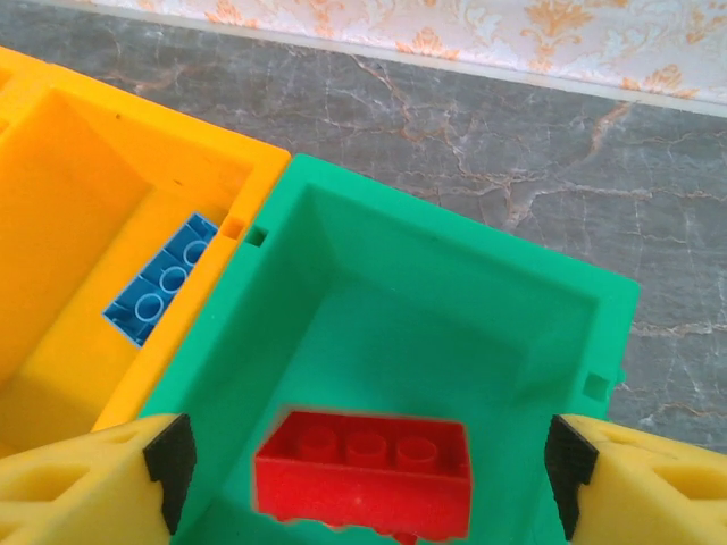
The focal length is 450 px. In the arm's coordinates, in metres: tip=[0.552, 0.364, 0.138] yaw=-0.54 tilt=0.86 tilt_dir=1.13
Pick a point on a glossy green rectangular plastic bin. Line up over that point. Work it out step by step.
Glossy green rectangular plastic bin: pixel (454, 308)
Going straight down, the gripper lands at: (386, 441)
Error right in the picture ≈ 0.026 m
Error up in the picture ≈ 0.053 m
Picture right, in the arm's axes = (cos(yaw), sin(yaw)) = (cos(-0.54), sin(-0.54)) = (0.858, -0.514)
Picture up, in the arm's axes = (-sin(yaw), cos(yaw)) = (0.514, 0.858)
Move = error right × picture right + error up × picture up = 0.026 × (0.858, -0.514) + 0.053 × (0.514, 0.858) = (0.050, 0.032) m
New position = tip + move = (0.552, 0.364) + (0.050, 0.032) = (0.602, 0.396) m
Distance to move = √(0.050² + 0.032²) = 0.059 m
Lined up already (within 0.02 m)? 0.059 ≥ 0.02, so no
